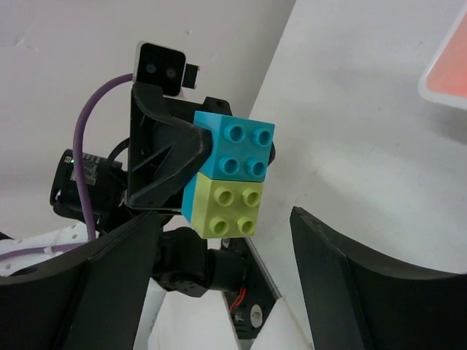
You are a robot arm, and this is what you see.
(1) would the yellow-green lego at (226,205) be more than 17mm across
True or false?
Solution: true
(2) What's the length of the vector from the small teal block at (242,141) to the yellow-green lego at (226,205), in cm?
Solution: approximately 3.3cm
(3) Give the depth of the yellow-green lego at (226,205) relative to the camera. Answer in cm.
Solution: approximately 14.4cm
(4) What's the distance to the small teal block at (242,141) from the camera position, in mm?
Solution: approximately 144mm
